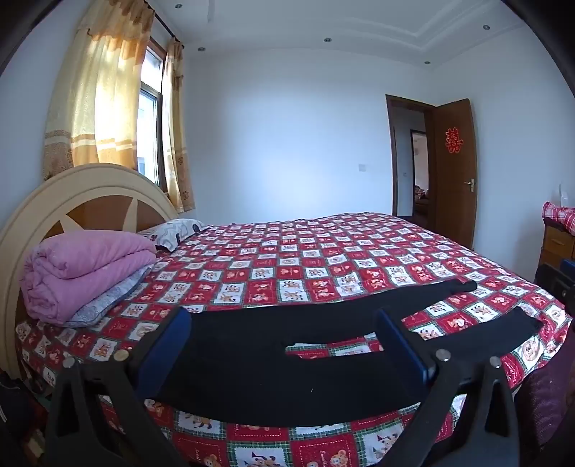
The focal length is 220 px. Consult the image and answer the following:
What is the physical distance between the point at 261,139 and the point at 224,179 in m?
0.626

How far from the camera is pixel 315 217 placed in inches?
101.75

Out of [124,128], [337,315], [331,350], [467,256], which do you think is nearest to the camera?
[331,350]

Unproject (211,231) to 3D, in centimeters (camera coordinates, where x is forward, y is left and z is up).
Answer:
(147.8, 48.0, 9.6)

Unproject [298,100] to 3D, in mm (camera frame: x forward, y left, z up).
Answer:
(2175, -202, 1707)

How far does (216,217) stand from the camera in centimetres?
252.4

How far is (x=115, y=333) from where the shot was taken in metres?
0.417

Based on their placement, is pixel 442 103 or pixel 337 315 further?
pixel 442 103

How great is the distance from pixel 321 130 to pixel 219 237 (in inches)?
72.42

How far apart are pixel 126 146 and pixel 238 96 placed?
5.314 feet

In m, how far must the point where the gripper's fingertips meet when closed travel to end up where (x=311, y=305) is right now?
0.455

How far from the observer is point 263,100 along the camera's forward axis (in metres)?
2.161

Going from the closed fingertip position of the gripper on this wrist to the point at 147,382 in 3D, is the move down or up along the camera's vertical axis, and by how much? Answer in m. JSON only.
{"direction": "down", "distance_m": 0.022}

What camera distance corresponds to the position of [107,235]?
598 millimetres

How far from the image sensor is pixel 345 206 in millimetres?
2564

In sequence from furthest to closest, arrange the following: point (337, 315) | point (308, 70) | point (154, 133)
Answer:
point (308, 70)
point (154, 133)
point (337, 315)

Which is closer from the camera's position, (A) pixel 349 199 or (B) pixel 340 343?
(B) pixel 340 343

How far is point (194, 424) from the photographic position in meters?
0.246

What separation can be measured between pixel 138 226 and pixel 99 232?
74.2 cm

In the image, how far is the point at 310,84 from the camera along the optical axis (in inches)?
83.14

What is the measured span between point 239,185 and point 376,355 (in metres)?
2.363

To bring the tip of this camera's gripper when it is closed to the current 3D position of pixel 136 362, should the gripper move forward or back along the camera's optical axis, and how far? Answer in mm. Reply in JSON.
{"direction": "back", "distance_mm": 66}

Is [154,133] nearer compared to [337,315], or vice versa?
[337,315]

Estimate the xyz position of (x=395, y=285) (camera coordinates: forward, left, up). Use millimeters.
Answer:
(609, -357, -126)

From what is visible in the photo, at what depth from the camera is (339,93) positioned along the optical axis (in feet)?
7.055

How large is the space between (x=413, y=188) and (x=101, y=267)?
5007 millimetres

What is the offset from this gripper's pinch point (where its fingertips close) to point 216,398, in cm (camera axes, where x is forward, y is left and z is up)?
(16.1, 10.8, -22.1)
